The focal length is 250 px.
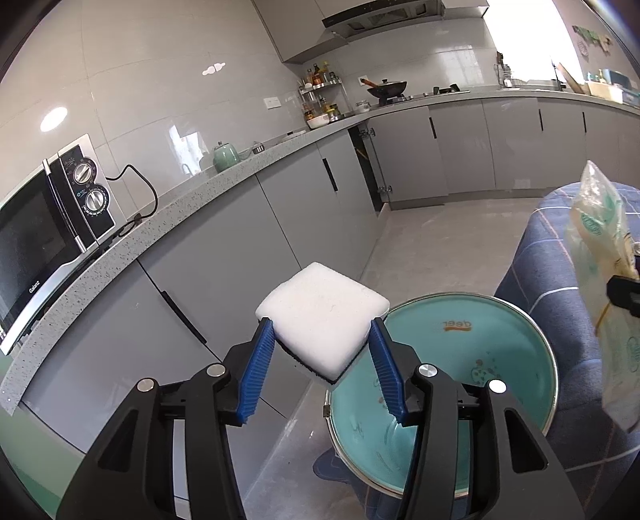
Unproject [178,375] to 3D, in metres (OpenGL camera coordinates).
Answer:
(-0.296, -0.234, -0.414)

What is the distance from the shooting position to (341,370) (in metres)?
0.105

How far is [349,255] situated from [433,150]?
3.356 feet

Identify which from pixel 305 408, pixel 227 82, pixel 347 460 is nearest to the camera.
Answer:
pixel 347 460

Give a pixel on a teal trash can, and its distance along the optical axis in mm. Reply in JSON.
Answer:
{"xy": [520, 356], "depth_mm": 185}

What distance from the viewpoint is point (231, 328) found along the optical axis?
55.0 centimetres

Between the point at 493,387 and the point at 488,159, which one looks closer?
the point at 493,387

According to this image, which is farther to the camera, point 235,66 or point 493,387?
point 235,66

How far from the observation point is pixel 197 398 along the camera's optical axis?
0.061 m

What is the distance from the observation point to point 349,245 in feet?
3.702

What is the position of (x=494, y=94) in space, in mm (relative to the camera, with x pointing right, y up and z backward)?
(1100, 1069, -987)

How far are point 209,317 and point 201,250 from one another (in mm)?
149

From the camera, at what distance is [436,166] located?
1.496m

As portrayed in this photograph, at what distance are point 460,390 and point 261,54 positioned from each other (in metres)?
2.183

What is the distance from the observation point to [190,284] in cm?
46.3

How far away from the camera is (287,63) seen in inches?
64.82

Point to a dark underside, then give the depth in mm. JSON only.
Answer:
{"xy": [305, 366], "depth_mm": 114}

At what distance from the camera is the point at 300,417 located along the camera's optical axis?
2.395ft

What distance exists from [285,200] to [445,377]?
727 millimetres
